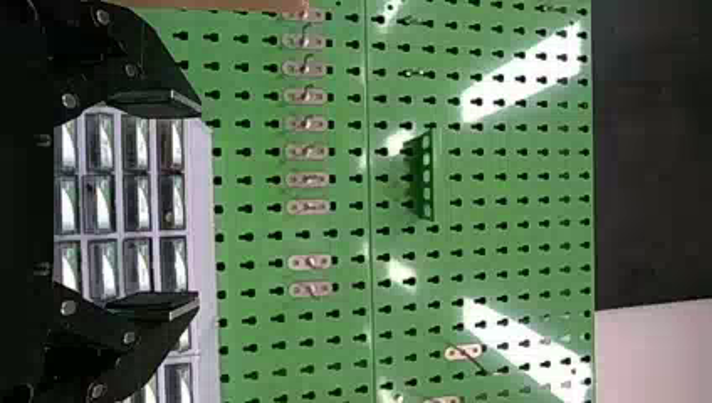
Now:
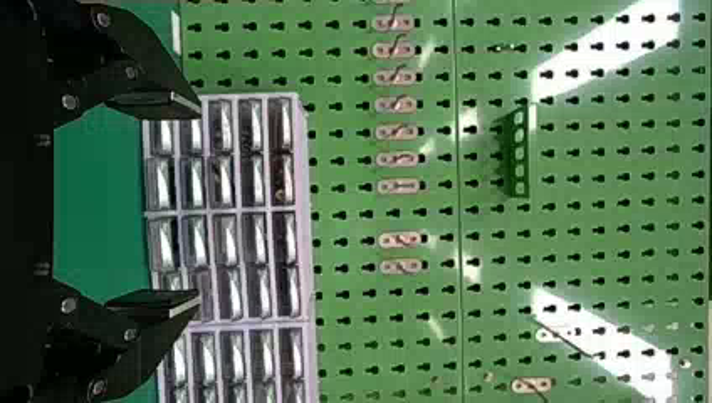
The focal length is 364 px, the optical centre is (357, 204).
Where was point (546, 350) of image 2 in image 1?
[454, 368]
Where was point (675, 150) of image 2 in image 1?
[566, 176]
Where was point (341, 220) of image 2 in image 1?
[248, 242]
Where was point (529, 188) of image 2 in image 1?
[436, 211]
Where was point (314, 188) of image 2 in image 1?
[219, 209]
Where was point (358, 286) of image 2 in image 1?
[266, 311]
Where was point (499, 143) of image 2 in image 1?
[409, 165]
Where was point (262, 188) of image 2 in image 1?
[148, 211]
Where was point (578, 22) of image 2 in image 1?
[482, 55]
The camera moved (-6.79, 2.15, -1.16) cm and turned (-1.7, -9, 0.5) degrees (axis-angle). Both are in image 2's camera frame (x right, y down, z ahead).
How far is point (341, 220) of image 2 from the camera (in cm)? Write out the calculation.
In image 1: (248, 242)
Lens distortion: small
Without the rotation = (248, 242) rotated by (1.7, 9, -0.5) degrees = (308, 231)
Parallax in x = 308 - 341 = -33 px
Pixels from centre = 308 - 357 = -49 px
Depth = (focal length * move right - pixels from centre * move ahead) / parallax = (364 * (-6.79) - (-49) * (-1.16)) / (-33) = (-2471.56 - 56.84) / (-33) = -2528.4 / (-33) = 76.6 cm
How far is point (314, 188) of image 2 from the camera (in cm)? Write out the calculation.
In image 1: (219, 209)
Lens distortion: small
Without the rotation = (219, 209) rotated by (1.7, 9, -0.5) degrees = (281, 199)
Parallax in x = 281 - 314 = -33 px
Pixels from centre = 281 - 357 = -76 px
Depth = (focal length * move right - pixels from centre * move ahead) / parallax = (364 * (-6.79) - (-76) * (-1.16)) / (-33) = (-2471.56 - 88.16) / (-33) = -2559.72 / (-33) = 77.6 cm
